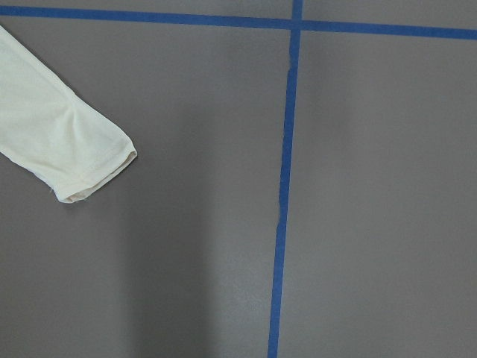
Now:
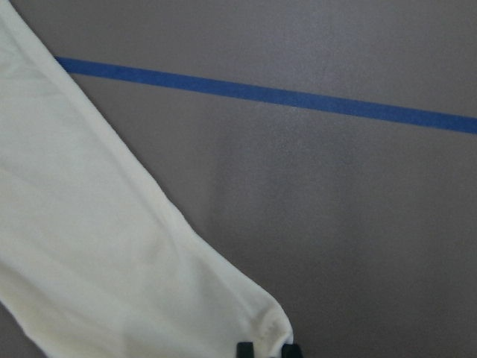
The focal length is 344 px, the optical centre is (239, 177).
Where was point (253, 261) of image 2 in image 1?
[115, 110]
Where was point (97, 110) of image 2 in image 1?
[15, 39]
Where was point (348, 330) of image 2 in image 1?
[161, 135]
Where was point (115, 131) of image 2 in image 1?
[29, 50]
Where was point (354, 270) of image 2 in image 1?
[163, 107]
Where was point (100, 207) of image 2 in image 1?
[33, 94]
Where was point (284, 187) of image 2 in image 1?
[126, 70]
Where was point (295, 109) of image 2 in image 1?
[127, 22]
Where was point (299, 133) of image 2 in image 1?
[130, 37]
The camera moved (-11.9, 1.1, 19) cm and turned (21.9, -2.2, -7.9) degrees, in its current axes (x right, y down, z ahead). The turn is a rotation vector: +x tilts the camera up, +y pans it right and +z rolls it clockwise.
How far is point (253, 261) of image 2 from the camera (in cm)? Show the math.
Match in image 1: (115, 110)
Lens distortion: small
With the camera's turn undone = (115, 110) rotated by (-21.9, 2.2, 7.9) degrees = (132, 227)
Parallax in x = 132 - 253 = -121 px
Pixels from centre = 132 - 239 = -107 px
Depth = (focal length * move right - pixels from centre * move ahead) / parallax = (344 * (-11.9) - (-107) * 19) / (-121) = (-4093.6 - (-2033)) / (-121) = -2060.6 / (-121) = 17.0 cm
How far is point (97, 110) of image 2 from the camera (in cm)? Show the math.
Match in image 1: (15, 39)
Lens distortion: small
With the camera's turn undone = (15, 39) rotated by (-21.9, 2.2, 7.9) degrees = (61, 153)
Parallax in y = 153 - 110 = 43 px
Pixels from centre = 153 - 177 = -24 px
Depth = (focal length * move down - pixels from centre * move ahead) / parallax = (344 * 1.1 - (-24) * 19) / 43 = (378.4 - (-456)) / 43 = 834.4 / 43 = 19.4 cm
